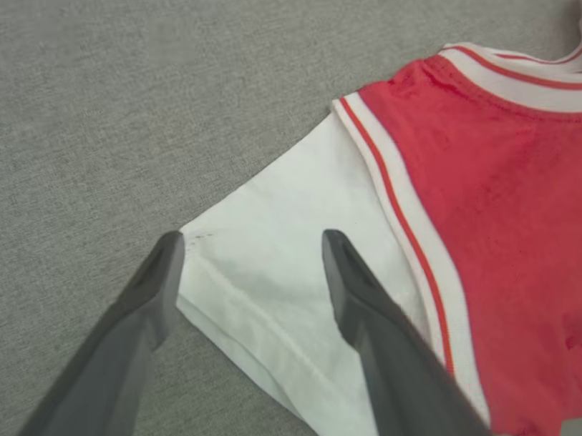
depth of the point at (119,122)
Answer in millimetres. A rough figure will do. Just the number.
=> 159
Checking: how far is the point at (500,18) from my camera right now in millimetres? A rough figure will do. Just the number.
=> 241
From this vantage point, how far off is the point at (348,43) in millimetres? A rough figure will do. Just the number.
=> 204
